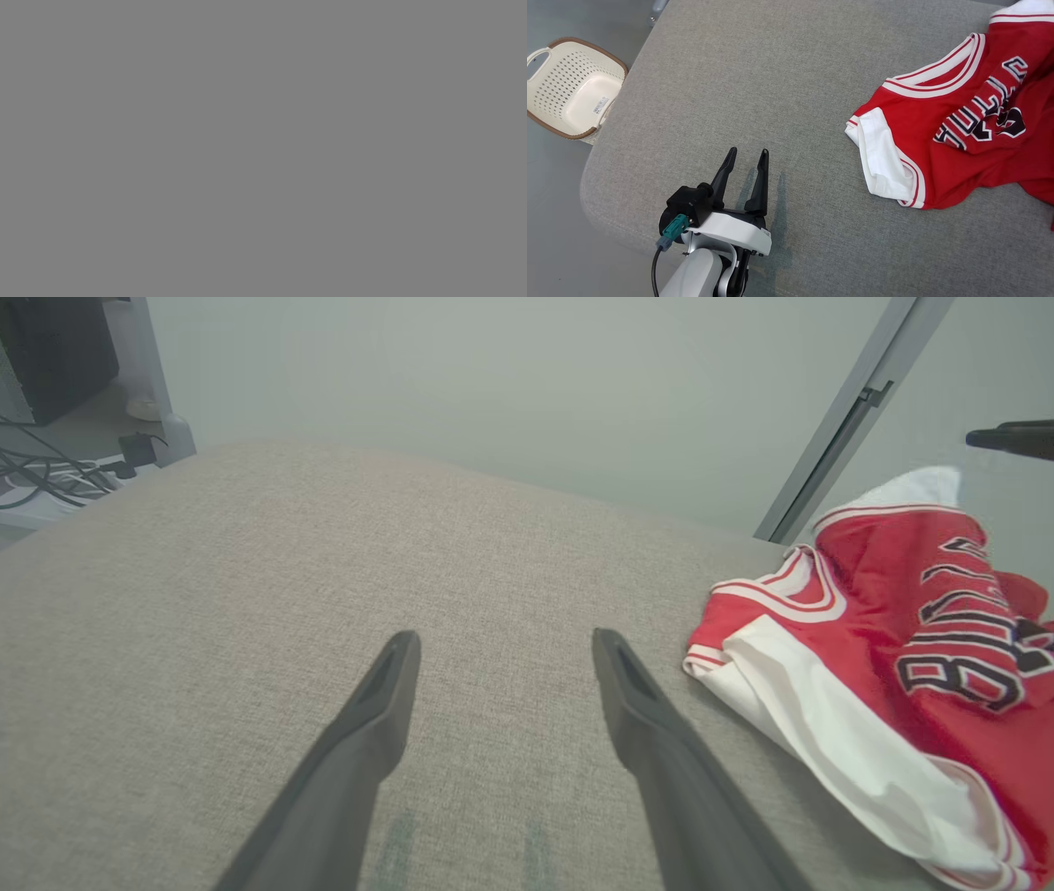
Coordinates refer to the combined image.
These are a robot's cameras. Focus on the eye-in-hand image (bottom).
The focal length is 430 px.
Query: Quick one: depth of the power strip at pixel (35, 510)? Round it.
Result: Approximately 78cm.
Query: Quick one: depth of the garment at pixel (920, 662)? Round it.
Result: Approximately 23cm.
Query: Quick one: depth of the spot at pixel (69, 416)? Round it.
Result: Approximately 117cm.
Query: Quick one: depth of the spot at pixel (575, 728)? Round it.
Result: Approximately 19cm.
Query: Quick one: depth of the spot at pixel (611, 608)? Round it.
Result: Approximately 26cm.
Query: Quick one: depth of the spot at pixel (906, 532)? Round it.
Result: Approximately 32cm.
